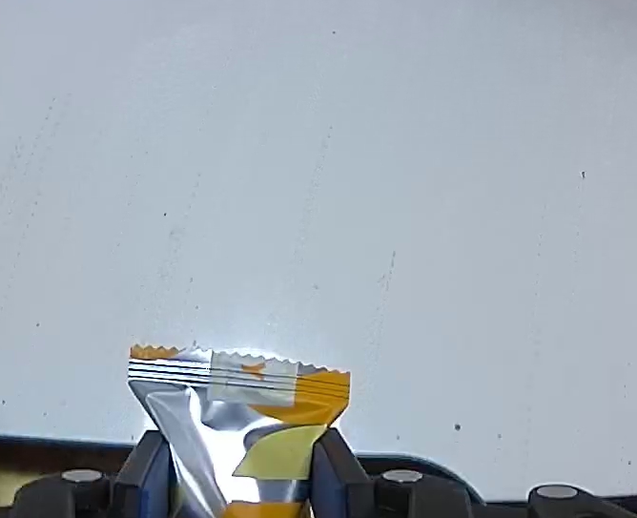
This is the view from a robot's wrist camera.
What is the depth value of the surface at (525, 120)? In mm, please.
approximately 353 millimeters
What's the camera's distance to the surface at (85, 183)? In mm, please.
approximately 341 millimeters
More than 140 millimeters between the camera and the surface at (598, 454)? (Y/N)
Y
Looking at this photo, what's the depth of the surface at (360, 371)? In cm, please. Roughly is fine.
approximately 29 centimeters
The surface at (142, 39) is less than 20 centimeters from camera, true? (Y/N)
N
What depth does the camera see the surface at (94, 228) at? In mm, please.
approximately 328 millimeters
